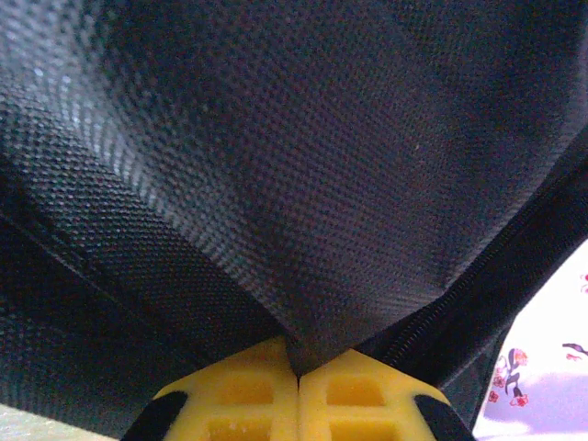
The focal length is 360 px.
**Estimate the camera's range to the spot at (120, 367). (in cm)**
8.1cm

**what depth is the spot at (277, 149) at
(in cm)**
5.6cm

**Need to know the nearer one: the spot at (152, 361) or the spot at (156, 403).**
The spot at (156, 403)

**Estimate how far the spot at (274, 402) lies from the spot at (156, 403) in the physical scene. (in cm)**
2.0cm

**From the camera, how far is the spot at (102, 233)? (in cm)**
7.4cm

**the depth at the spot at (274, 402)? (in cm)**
6.1cm

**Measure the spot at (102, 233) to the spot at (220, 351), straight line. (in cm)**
4.0cm

